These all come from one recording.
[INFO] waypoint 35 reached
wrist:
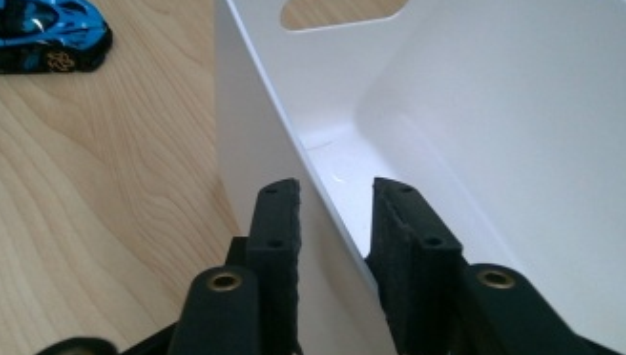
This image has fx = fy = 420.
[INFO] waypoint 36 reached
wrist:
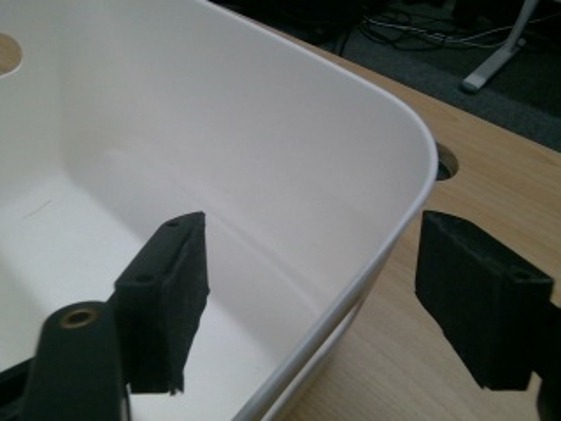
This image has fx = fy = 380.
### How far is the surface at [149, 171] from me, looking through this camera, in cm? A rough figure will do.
28 centimeters

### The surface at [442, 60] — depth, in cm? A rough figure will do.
177 centimeters

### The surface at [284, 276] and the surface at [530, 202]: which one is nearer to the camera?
the surface at [284, 276]

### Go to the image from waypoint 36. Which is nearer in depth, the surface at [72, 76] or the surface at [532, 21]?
the surface at [72, 76]

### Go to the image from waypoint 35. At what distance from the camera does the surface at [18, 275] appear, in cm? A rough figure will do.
22 centimeters

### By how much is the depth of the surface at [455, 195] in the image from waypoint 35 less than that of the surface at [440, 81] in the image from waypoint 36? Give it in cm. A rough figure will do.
137 centimeters

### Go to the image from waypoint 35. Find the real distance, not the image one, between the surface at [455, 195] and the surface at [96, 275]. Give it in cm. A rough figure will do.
23 centimeters

